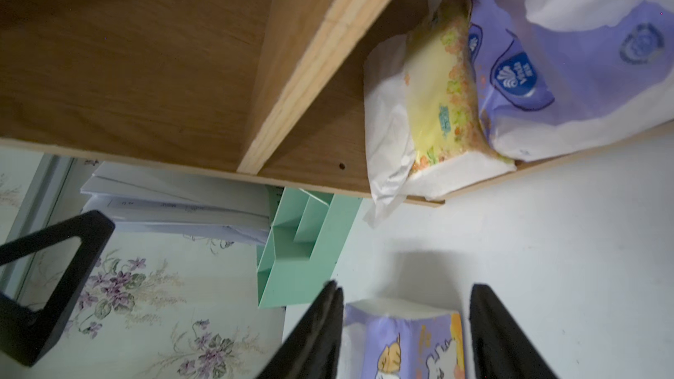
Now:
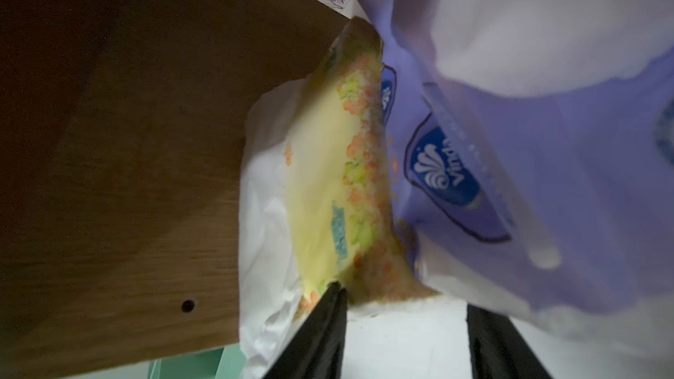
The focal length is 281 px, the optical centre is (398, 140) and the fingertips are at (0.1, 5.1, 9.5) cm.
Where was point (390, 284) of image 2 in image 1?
[476, 142]
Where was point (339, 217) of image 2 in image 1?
[444, 111]
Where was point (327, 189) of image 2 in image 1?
[435, 97]
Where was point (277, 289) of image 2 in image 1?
[396, 159]
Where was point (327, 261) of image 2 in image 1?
[435, 136]
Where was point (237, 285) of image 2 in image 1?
[365, 162]
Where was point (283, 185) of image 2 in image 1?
[404, 96]
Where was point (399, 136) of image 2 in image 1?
[486, 63]
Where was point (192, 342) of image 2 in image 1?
[346, 185]
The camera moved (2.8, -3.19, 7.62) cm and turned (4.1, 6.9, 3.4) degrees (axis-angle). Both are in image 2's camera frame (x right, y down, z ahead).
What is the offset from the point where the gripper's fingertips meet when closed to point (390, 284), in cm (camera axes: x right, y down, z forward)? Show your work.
Match in image 1: (476, 142)
Lens distortion: small
Without the rotation = (476, 142) rotated by (-4.1, -6.9, -3.4) degrees = (441, 158)
Disparity in y = 158 - 284 = -126 px
Pixels from centre = 158 - 140 = 18 px
Depth = (focal length · move down - pixels from centre · move ahead) / disparity = (281 · (-3.19) - 18 · 7.62) / (-126) = (-896.39 - 137.16) / (-126) = -1033.55 / (-126) = 8.2 cm
Right of the camera ≈ -0.2 cm
Down from the camera ≈ 3.9 cm
Offset = (right, down, depth) - fingertips = (-0.2, 3.9, 8.2) - (0.1, 5.1, 9.5) = (-0.3, -1.2, -1.3) cm
Between the fingers? maybe
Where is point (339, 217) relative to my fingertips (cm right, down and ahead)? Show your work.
Match in image 1: (444, 111)
Lens distortion: small, but non-square pixels can throw off triangulation
Estimated depth ≈ 10.3 cm
Right of the camera = (x - centre x) · depth / focal length = (339 - 398) · 10.3 / 281 = -2.2 cm
Down from the camera = (y - centre y) · depth / focal length = (217 - 140) · 10.3 / 281 = 2.8 cm
Offset = (right, down, depth) - fingertips = (-2.2, 2.8, 10.3) - (0.1, 5.1, 9.5) = (-2.3, -2.3, 0.8) cm
Between the fingers? no
